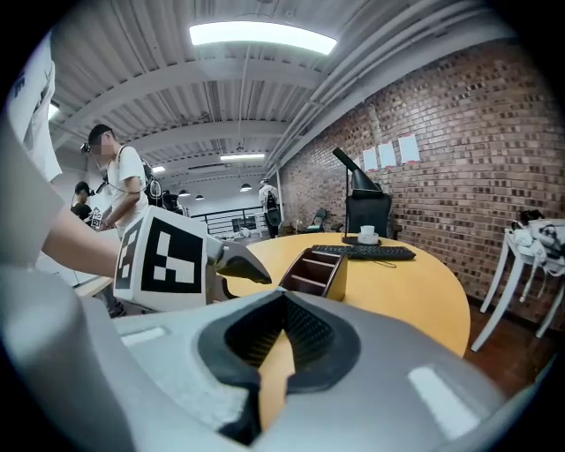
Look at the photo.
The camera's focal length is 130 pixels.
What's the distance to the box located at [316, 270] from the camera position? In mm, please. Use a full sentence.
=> The z-distance from the camera to the box located at [316, 270] is 292 mm.
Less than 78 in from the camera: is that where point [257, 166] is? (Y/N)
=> N.
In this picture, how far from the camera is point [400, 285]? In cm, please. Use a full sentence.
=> Point [400, 285] is at a depth of 28.7 cm.
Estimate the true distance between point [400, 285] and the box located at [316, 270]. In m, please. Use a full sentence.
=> Going straight from point [400, 285] to the box located at [316, 270] covers 0.264 m.
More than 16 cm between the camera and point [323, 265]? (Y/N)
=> Y.
